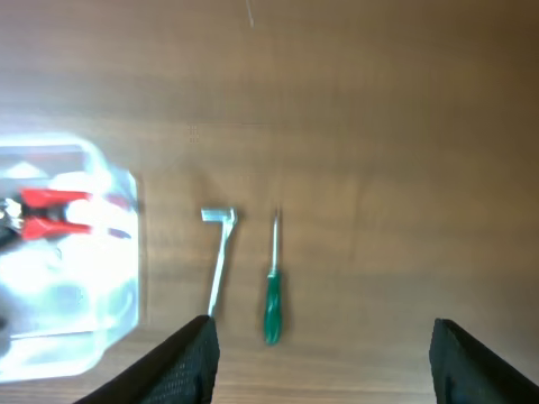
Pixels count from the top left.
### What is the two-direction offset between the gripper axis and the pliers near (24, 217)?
left 30.0 centimetres; down 9.3 centimetres

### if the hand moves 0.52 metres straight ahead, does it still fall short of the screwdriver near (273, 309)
nope

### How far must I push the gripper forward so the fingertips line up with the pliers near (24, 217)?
24.6 centimetres

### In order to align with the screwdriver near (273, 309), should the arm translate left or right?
left

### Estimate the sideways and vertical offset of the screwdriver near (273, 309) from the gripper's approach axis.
left 5.1 centimetres; down 17.8 centimetres

